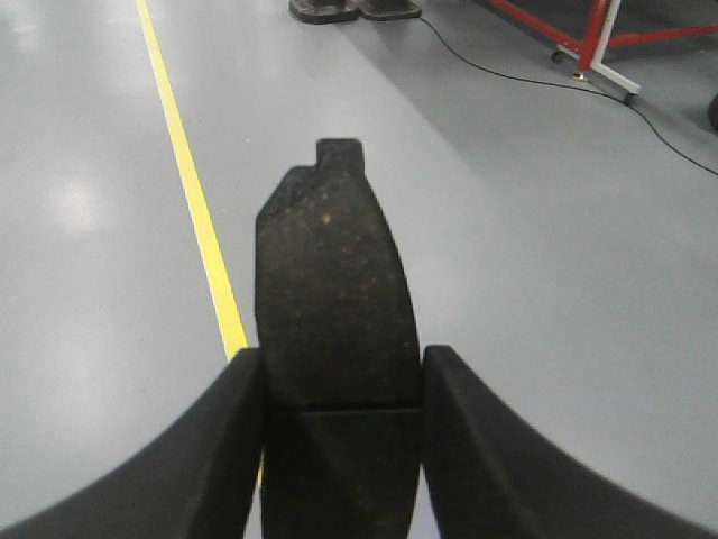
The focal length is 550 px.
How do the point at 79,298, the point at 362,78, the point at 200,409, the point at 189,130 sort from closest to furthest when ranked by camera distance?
the point at 200,409 < the point at 79,298 < the point at 189,130 < the point at 362,78

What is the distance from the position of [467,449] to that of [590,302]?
1596mm

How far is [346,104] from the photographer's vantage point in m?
2.46

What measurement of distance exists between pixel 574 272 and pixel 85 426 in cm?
134.7

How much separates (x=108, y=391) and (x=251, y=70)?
1.87 metres

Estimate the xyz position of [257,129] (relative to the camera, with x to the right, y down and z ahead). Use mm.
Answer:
(-357, -473, 2262)

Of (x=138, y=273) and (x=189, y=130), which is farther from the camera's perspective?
(x=189, y=130)

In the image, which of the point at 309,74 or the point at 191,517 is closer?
the point at 191,517

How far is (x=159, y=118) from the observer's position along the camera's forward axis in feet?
7.60

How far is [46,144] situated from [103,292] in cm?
92.5

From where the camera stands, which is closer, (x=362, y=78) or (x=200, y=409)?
(x=200, y=409)

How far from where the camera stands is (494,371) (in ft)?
4.43

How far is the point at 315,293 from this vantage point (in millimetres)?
120

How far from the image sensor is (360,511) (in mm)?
119

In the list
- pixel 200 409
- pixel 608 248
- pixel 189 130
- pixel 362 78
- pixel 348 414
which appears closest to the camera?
pixel 200 409

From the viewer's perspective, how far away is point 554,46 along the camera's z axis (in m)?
3.04

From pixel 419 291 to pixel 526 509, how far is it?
4.932 ft

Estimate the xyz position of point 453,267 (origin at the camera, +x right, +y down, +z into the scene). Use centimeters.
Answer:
(32.3, 6.6, 163.9)

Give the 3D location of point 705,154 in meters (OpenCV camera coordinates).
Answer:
(1.409, -0.356, 2.178)

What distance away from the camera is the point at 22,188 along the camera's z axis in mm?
1905

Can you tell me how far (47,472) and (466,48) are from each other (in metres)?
2.73

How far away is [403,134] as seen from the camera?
7.455ft

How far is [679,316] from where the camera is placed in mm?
1502
